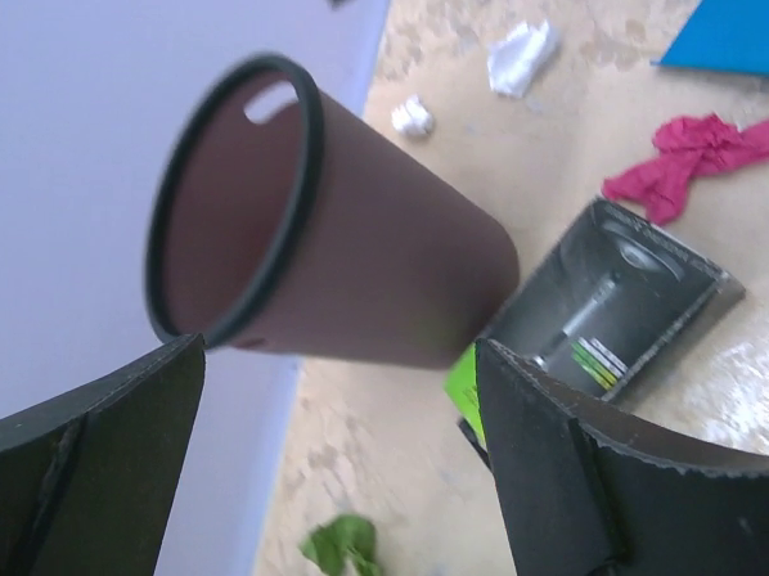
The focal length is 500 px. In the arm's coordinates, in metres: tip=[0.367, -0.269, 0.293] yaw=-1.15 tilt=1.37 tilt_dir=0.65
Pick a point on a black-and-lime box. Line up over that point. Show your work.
Black-and-lime box: pixel (616, 293)
Spot straight below the gripper: (664, 429)
Gap right in the picture ≈ 0.006 m (measured parallel to the ground, though from here the point appears left of the landing spot)
Gap up in the picture ≈ 0.078 m
Picture right, in the arm's axes = (cos(yaw), sin(yaw)) = (cos(-1.15), sin(-1.15)) = (0.408, -0.913)
Picture up, in the arm's axes = (-sin(yaw), cos(yaw)) = (0.913, 0.408)
Move = gap right × picture right + gap up × picture up = 0.006 × (0.408, -0.913) + 0.078 × (0.913, 0.408) = (0.074, 0.026) m
Goal = tip + move = (0.367, -0.269) + (0.074, 0.026) = (0.441, -0.243) m
Length of the move = √(0.074² + 0.026²) = 0.078 m
Lined up to begin with (within 0.02 m)? 0.078 ≥ 0.02, so no
